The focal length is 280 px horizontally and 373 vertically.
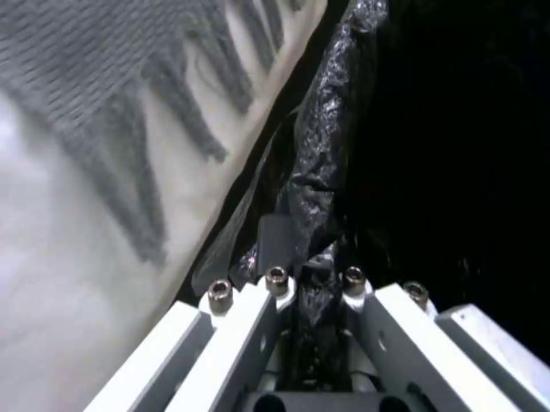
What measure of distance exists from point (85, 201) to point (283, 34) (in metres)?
0.270

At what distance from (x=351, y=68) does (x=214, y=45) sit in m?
0.183

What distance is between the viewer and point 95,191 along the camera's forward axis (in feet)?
0.619

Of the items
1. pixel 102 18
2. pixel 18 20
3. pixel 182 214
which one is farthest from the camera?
pixel 182 214

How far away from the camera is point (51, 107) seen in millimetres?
169

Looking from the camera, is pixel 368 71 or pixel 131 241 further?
pixel 131 241

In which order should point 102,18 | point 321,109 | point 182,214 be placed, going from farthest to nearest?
1. point 182,214
2. point 102,18
3. point 321,109

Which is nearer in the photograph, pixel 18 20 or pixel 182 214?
pixel 18 20

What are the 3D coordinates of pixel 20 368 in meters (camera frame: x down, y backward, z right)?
(0.071, -0.162, -0.149)

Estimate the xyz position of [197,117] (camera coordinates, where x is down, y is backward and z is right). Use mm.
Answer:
(-61, -248, -69)

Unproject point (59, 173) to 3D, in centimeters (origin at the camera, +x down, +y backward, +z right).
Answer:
(-1.6, -17.3, -13.5)

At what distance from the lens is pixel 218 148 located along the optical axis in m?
0.266

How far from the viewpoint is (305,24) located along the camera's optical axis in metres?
0.403

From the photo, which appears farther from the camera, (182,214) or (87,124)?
(182,214)

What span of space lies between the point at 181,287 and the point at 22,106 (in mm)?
152

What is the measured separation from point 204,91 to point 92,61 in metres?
0.091

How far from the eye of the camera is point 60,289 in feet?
0.577

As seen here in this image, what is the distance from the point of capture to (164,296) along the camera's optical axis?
0.242 m

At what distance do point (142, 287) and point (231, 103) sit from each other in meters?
0.152

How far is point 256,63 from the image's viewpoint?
0.309 metres

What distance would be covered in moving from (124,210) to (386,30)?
19.2 centimetres

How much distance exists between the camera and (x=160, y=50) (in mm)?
225

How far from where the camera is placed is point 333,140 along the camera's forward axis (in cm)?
11.5
